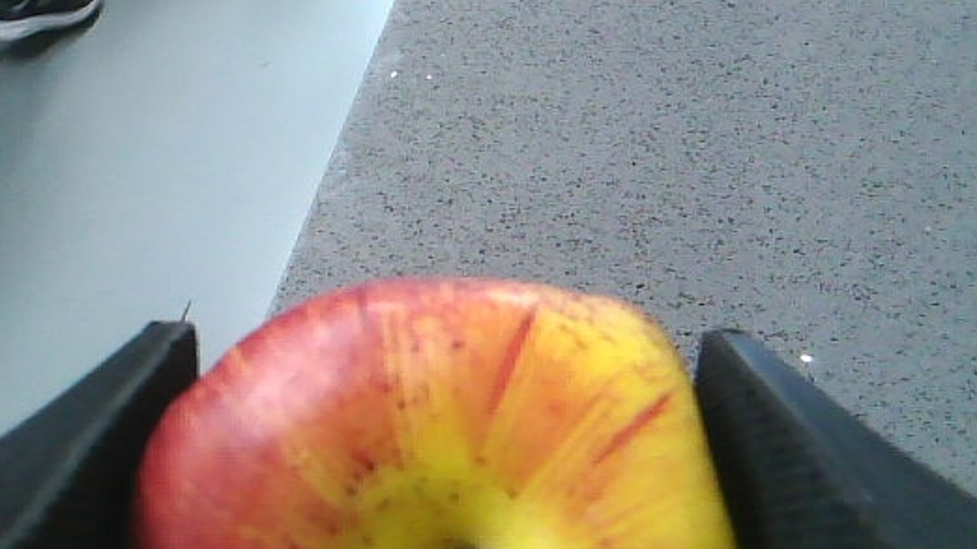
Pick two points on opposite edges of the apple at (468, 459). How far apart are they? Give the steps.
Real size ≈ 5.8 cm
Opposite edges: (145, 459), (710, 459)
Apparent size = 710 − 145 = 565 px
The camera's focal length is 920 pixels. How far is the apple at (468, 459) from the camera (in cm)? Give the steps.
Distance from the camera = focal length × real size / apparent size = 920 × 5.8 / 565 = 9.4 cm
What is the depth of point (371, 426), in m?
0.092
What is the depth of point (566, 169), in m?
0.529
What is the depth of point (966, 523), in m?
0.073
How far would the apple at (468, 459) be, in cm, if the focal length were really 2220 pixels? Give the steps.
Distance from the camera = focal length × real size / apparent size = 2220 × 5.8 / 565 = 22.8 cm
